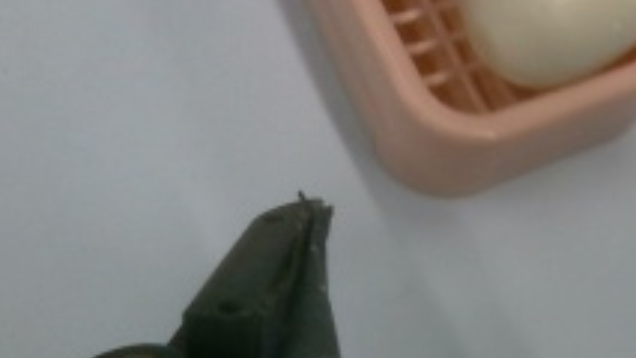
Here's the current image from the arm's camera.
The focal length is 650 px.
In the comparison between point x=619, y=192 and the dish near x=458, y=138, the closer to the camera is the dish near x=458, y=138.
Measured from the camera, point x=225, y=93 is 17.8 cm away.
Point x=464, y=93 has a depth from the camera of 15.8 cm.
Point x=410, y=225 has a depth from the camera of 16.7 cm.
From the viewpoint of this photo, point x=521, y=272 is 16.3 cm away.
